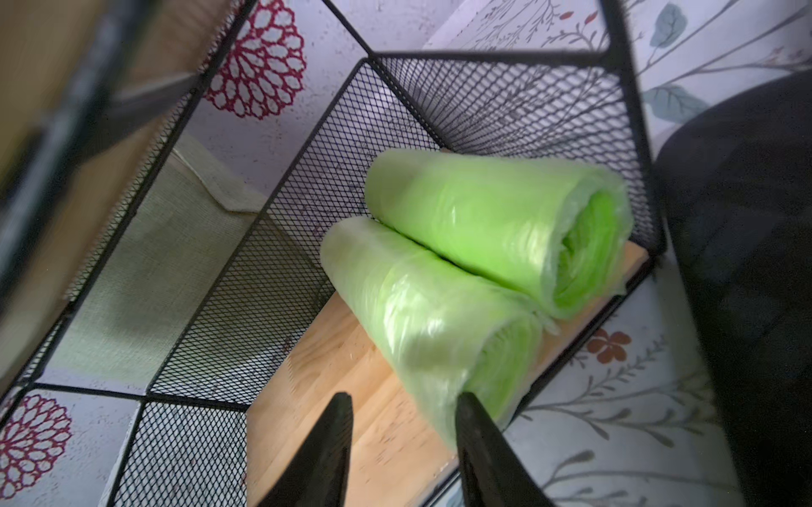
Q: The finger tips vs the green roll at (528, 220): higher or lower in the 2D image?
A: lower
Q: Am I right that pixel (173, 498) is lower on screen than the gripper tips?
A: yes
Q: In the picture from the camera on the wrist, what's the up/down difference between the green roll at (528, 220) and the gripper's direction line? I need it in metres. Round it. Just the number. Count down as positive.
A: -0.05
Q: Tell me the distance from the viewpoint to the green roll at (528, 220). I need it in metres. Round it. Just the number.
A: 0.09
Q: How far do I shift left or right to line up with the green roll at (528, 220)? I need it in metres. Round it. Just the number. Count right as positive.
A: +0.04
